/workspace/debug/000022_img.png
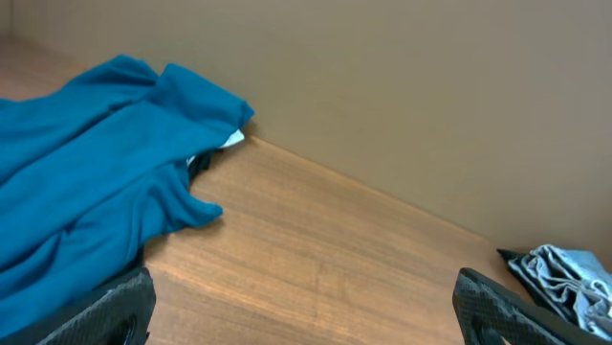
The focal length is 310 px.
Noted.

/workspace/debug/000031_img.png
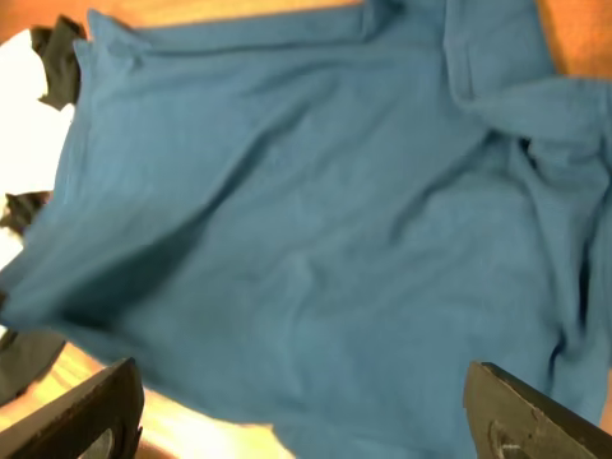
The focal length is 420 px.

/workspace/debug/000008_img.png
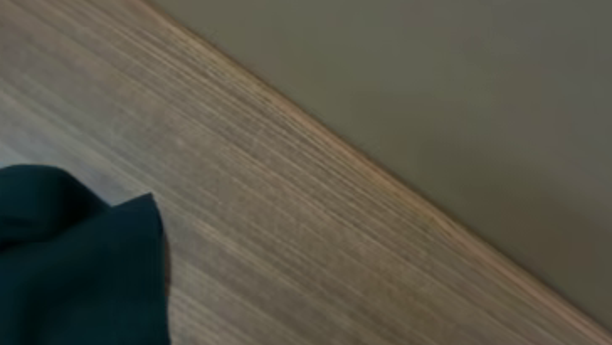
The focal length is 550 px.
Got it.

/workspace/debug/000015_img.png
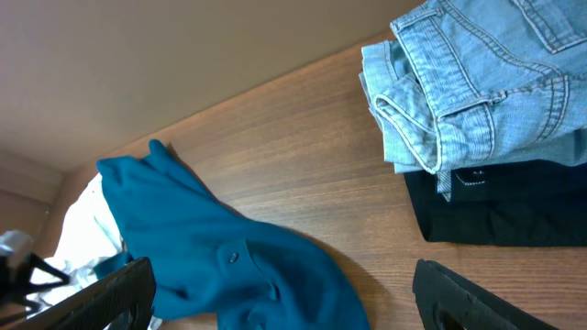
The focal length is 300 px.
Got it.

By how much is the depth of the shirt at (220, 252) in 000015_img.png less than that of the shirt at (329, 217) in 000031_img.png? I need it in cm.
7.6cm

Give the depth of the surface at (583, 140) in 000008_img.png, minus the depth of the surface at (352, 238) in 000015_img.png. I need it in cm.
-10.9cm

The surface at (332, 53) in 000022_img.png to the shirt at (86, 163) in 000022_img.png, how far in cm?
40.2cm

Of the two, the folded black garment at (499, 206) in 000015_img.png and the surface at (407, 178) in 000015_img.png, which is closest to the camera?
the folded black garment at (499, 206) in 000015_img.png

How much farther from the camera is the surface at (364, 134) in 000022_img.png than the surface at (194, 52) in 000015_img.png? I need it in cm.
11.1cm

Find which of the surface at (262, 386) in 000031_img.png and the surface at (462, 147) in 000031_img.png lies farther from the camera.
the surface at (262, 386) in 000031_img.png

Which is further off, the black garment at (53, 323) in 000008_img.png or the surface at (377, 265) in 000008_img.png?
the surface at (377, 265) in 000008_img.png

